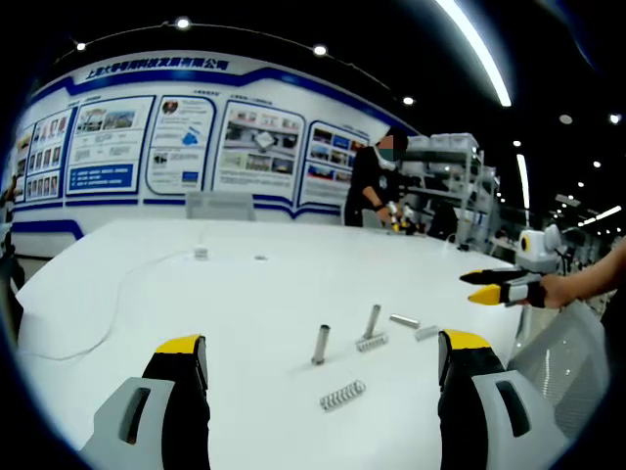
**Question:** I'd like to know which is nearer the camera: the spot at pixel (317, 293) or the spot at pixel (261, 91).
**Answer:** spot at pixel (317, 293)

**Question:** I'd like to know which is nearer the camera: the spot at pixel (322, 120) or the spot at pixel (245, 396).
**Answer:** spot at pixel (245, 396)

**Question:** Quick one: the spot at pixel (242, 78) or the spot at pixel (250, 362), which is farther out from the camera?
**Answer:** spot at pixel (242, 78)

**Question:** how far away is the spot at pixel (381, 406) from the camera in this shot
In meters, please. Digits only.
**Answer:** 0.164

